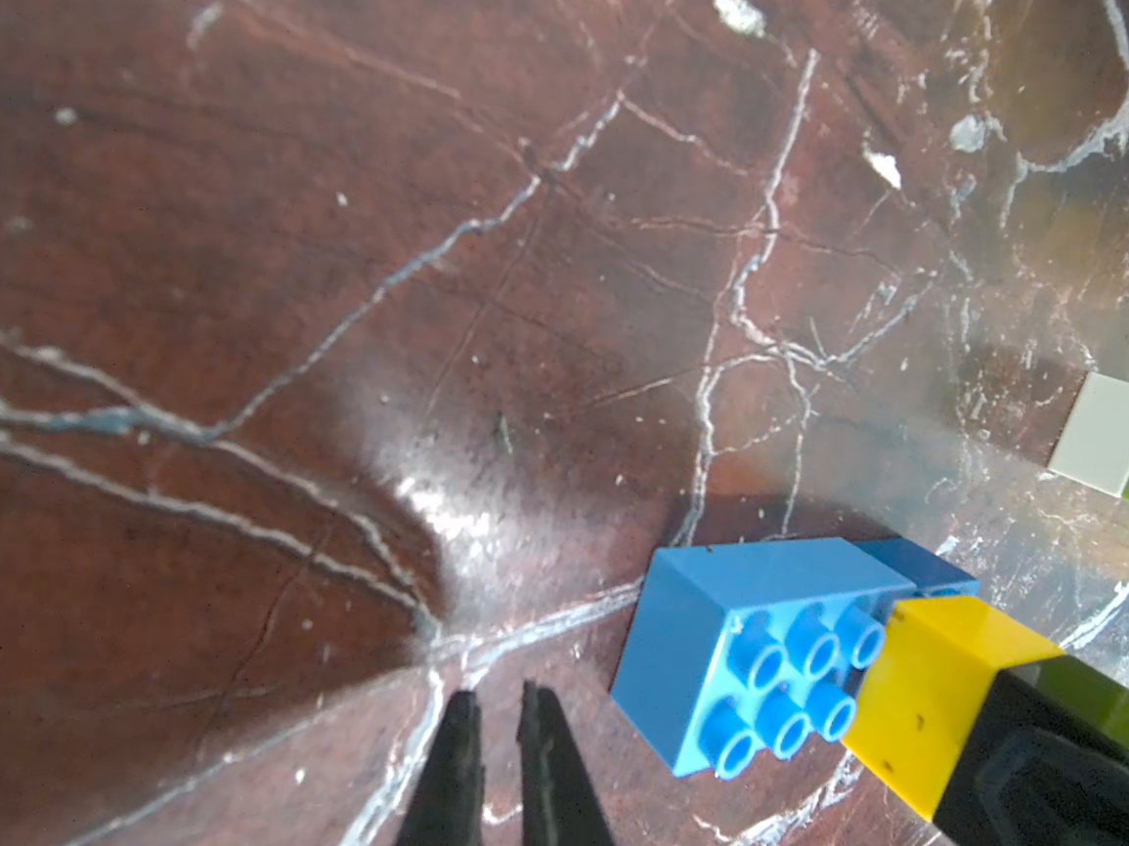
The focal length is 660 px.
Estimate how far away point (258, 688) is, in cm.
9.1
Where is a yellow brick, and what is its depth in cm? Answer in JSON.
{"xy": [954, 642], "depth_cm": 13.8}
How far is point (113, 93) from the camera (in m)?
0.064
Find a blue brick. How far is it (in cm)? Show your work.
Position in the image: (771, 609)
Opposite edges: (685, 775), (801, 540)
Size in the image = sqrt((801 - 685)^2 + (775 - 540)^2) = 262 px
Real size ≈ 5.1 cm
Distance = focal length * real size / size in the image = 660 * 5.1 / 262 = 12.8 cm
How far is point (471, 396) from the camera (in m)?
0.095
